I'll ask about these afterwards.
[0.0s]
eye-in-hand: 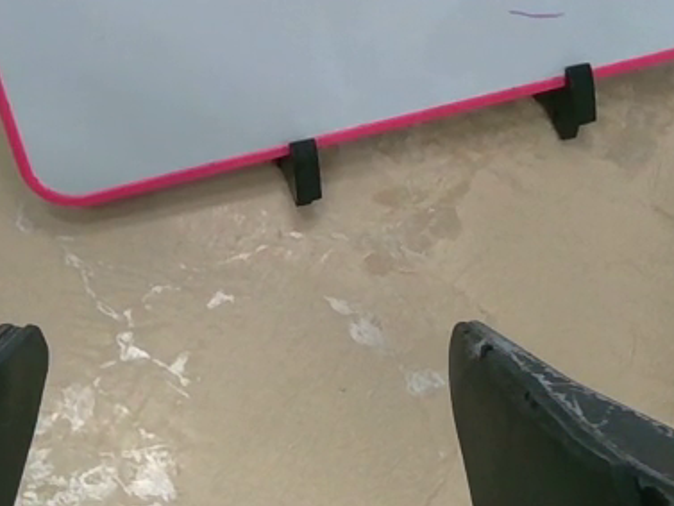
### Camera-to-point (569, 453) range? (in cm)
9.2 cm.

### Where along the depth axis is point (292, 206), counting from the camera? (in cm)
39.8 cm.

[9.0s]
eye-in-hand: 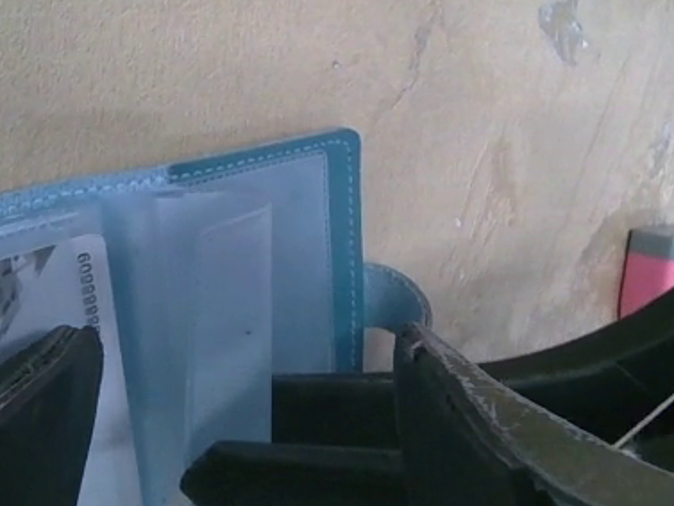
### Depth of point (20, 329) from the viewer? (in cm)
14.2 cm.

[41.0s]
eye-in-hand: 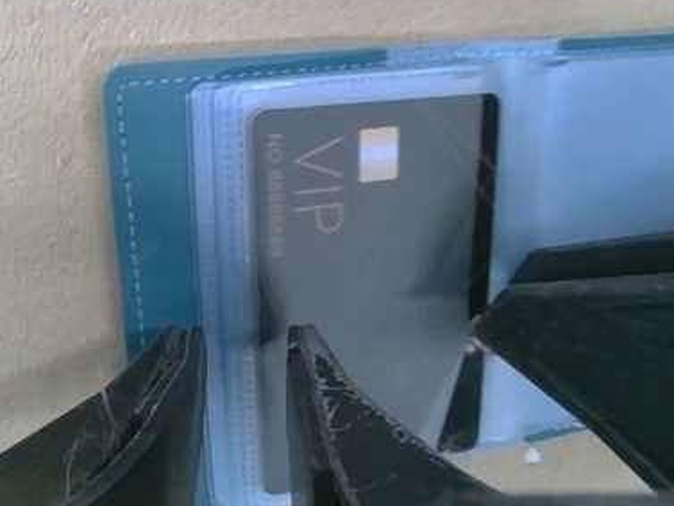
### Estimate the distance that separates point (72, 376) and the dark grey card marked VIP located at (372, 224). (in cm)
7.0 cm.

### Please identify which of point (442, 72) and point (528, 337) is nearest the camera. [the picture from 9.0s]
Point (442, 72).

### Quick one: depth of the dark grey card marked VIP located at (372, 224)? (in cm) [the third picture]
16.6 cm.

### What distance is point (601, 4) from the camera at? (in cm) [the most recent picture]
18.1 cm.

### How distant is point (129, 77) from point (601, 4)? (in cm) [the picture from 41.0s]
11.2 cm.

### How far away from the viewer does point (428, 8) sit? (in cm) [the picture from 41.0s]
16.3 cm.

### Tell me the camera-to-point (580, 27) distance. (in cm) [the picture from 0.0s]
39.3 cm.

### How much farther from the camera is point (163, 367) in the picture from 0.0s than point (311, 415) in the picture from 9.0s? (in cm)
17.0 cm.

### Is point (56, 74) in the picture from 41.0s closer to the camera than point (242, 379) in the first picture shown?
Yes.

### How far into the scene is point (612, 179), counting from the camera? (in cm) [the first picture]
42.5 cm.

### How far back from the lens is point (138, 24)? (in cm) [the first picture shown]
33.7 cm.

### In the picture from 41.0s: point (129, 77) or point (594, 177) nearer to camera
Point (129, 77).

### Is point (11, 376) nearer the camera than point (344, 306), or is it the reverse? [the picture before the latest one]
Point (11, 376).

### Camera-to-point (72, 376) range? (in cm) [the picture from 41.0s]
15.6 cm.

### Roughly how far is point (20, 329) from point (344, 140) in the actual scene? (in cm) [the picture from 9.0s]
10.2 cm.

